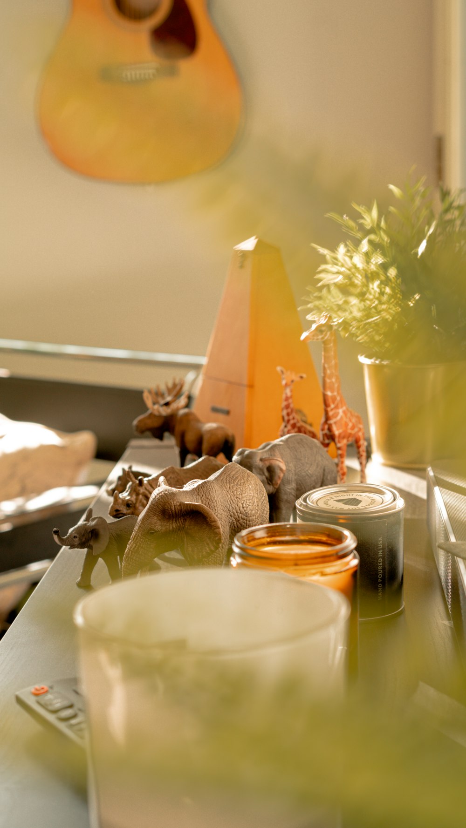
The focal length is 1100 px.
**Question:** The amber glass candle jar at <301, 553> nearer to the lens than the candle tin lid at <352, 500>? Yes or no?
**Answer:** yes

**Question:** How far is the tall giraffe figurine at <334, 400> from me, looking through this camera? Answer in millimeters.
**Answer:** Roughly 1052 mm.

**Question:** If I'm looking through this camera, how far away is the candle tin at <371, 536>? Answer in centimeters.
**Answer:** The camera is 73.8 cm from the candle tin at <371, 536>.

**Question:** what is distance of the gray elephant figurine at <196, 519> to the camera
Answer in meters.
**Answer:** It's about 0.749 m away.

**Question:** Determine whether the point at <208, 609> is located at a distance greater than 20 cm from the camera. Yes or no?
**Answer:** yes

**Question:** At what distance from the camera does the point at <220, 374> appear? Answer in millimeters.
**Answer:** About 1192 mm.

